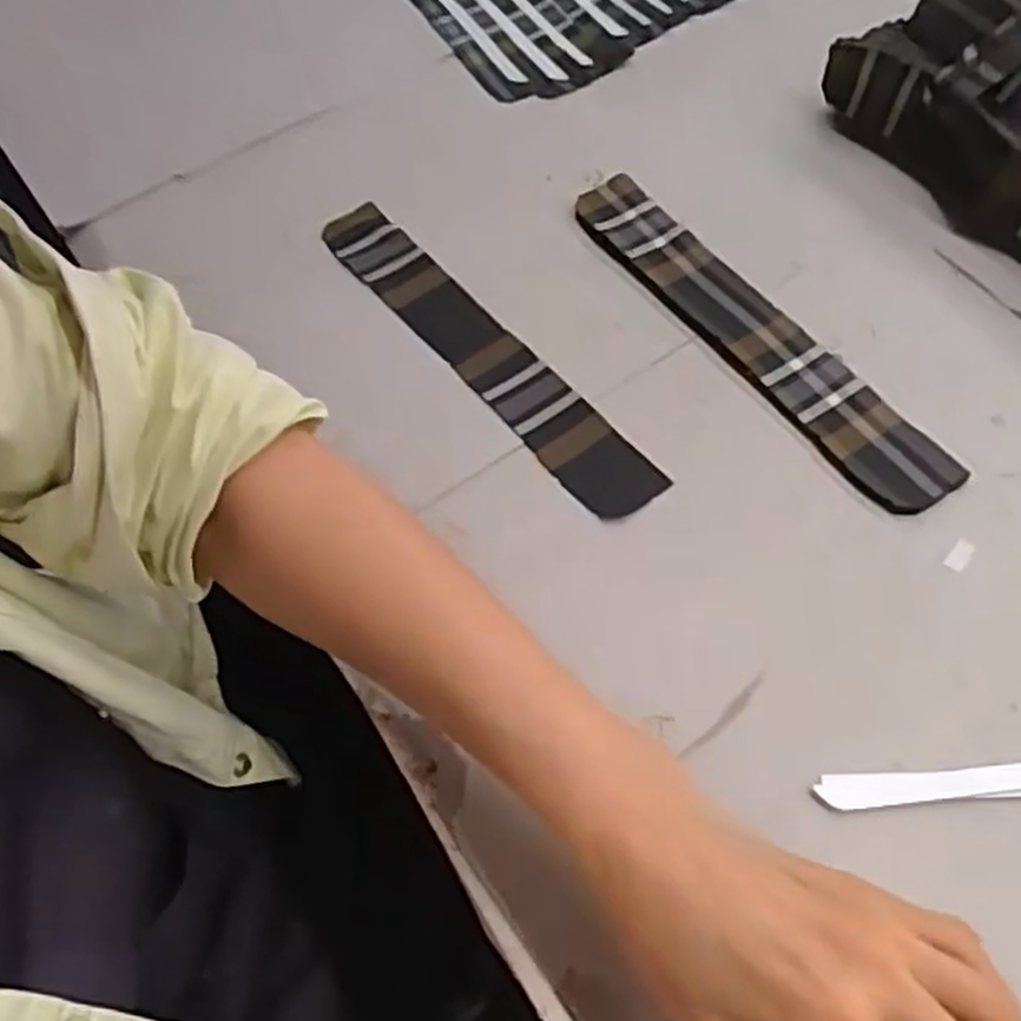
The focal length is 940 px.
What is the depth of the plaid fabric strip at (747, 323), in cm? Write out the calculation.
Edges: (587, 190), (941, 500)
Actual size ~ 24.4 cm
Size in the image = sqrt((941 - 587)**2 + (500 - 190)**2) = 471 px
Distance = focal length * actual size / size in the image = 940 * 24.4 / 471 = 48.7 cm
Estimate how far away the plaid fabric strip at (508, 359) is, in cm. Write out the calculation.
Edges: (336, 220), (643, 507)
Actual size ~ 22.3 cm
Size in the image = sqrt((643 - 336)**2 + (507 - 220)**2) = 420 px
Distance = focal length * actual size / size in the image = 940 * 22.3 / 420 = 49.9 cm
